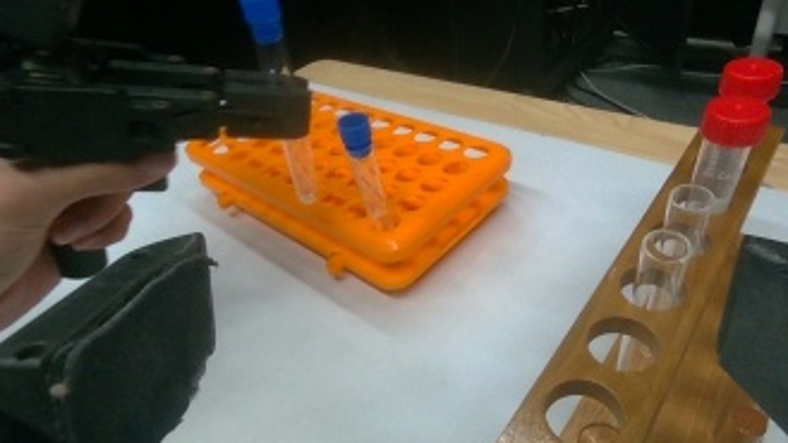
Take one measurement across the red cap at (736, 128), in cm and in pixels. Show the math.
Real span ≈ 1.9 cm
Opposite edges: (736, 96), (736, 147)
Apparent span = 147 - 96 = 51 px
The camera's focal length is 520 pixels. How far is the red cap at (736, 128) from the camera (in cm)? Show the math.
Depth = focal length * real span / apparent span = 520 * 1.9 / 51 = 19.4 cm
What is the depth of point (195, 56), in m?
1.228
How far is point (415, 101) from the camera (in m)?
0.576
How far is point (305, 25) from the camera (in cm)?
155.2
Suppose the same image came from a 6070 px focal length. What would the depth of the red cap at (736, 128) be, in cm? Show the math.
Depth = focal length * real span / apparent span = 6070 * 1.9 / 51 = 226.1 cm
